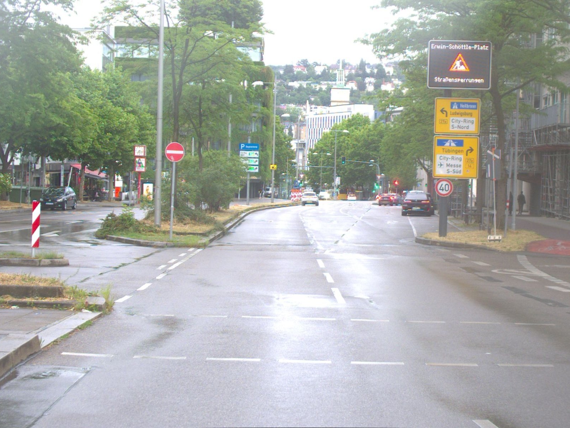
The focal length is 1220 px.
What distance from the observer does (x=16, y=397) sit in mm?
9418

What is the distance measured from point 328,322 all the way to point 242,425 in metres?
7.01

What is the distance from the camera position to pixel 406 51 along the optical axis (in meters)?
43.3

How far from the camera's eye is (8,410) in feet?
29.5

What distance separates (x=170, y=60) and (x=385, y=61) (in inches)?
312

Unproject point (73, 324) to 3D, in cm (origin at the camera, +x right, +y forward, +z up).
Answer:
(-244, 1413, -126)

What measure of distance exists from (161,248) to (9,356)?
24300 millimetres

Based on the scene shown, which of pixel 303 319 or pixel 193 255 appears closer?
pixel 303 319

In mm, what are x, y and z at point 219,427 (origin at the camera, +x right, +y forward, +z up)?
(-444, 8280, -1437)

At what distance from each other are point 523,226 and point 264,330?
34390 mm

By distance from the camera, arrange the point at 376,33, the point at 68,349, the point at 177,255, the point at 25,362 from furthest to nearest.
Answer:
the point at 376,33 → the point at 177,255 → the point at 68,349 → the point at 25,362

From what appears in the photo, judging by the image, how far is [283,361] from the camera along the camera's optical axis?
11.6m

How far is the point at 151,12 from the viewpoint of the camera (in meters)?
46.0

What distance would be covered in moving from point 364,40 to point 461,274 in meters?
21.2

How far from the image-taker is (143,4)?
46.6 metres

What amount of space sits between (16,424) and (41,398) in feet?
3.28

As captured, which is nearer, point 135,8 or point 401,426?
point 401,426

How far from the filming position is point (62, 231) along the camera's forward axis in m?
26.9

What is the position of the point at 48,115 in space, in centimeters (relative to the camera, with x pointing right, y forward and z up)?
(-1539, 7972, 638)

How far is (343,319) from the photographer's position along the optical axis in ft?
51.7

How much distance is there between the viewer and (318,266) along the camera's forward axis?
2760cm

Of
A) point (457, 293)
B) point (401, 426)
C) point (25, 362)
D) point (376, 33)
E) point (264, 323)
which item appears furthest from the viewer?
point (376, 33)

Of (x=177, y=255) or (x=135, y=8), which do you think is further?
(x=135, y=8)
